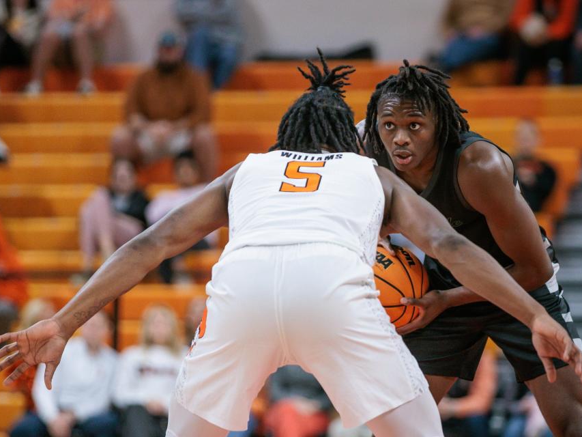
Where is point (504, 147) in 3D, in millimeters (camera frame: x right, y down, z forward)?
(1762, -583, 15556)

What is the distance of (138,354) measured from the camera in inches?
486

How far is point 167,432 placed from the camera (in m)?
5.57

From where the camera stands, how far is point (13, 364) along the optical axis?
5.66 meters

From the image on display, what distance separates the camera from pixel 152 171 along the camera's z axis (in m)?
16.6

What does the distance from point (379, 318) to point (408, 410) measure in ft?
0.89

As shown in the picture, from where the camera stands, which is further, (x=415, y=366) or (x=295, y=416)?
(x=295, y=416)

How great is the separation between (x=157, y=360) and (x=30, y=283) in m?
3.18

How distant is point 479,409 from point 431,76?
18.8 ft

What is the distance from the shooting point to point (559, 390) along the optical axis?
22.0ft

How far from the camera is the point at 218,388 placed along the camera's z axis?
5.40 m

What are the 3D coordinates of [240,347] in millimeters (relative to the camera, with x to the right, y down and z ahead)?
(-142, 361, 5299)

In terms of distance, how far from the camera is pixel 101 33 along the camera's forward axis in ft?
61.9

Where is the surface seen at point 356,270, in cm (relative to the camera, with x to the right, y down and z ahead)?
(18, 15, 532)

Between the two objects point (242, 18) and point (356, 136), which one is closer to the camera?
point (356, 136)

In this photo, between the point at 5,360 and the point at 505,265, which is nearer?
the point at 5,360

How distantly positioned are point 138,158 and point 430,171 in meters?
9.71

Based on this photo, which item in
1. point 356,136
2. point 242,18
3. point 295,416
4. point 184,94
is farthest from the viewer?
point 242,18

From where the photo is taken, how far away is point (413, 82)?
21.0ft

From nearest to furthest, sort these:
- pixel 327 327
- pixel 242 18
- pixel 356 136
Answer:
pixel 327 327 → pixel 356 136 → pixel 242 18

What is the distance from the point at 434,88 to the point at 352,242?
3.96 feet

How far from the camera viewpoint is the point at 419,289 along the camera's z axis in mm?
6601

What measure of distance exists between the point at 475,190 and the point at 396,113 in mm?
378
